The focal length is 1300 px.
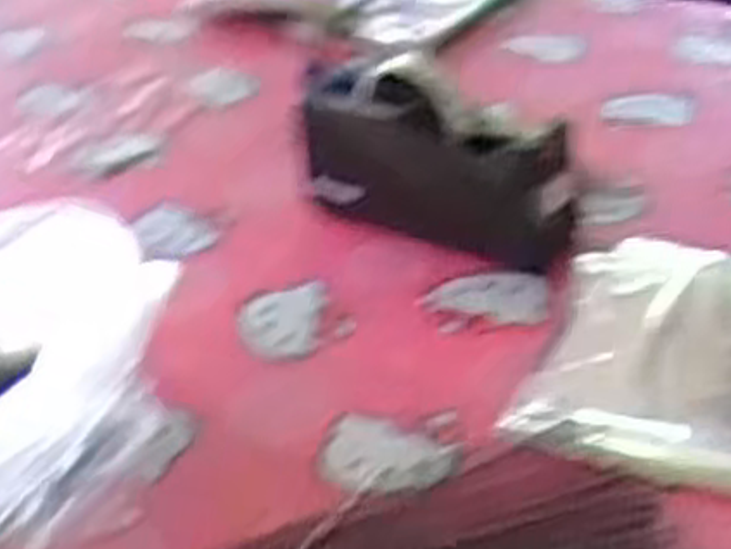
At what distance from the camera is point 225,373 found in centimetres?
80.9

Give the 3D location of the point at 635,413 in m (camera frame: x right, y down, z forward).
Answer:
(0.153, 0.079, 0.728)

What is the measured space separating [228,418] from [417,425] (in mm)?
116

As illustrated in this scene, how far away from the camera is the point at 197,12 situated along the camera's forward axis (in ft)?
4.261

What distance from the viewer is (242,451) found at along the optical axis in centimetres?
77.2

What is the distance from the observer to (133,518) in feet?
2.335

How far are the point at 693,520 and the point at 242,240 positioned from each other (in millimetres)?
396

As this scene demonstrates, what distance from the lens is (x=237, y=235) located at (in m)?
0.938

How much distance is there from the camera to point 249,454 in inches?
30.40

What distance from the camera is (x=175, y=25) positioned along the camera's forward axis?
4.262 feet

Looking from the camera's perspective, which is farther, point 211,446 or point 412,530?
point 211,446

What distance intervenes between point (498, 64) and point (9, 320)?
52.8 centimetres

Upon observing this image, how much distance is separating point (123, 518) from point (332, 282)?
0.247 m

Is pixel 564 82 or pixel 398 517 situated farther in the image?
pixel 564 82

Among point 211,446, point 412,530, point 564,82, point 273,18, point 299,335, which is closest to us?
point 412,530

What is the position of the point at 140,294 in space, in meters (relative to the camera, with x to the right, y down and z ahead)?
(-0.139, 0.013, 0.810)

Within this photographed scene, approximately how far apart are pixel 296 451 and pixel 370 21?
626 mm

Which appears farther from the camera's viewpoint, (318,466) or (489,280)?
(489,280)

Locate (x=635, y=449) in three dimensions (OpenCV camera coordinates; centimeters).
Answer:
(15.2, 9.9, 72.4)

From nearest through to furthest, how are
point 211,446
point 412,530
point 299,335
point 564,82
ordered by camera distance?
point 412,530, point 211,446, point 299,335, point 564,82

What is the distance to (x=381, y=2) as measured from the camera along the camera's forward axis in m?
1.294

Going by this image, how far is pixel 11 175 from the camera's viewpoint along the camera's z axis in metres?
1.114

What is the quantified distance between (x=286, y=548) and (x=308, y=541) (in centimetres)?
1.2
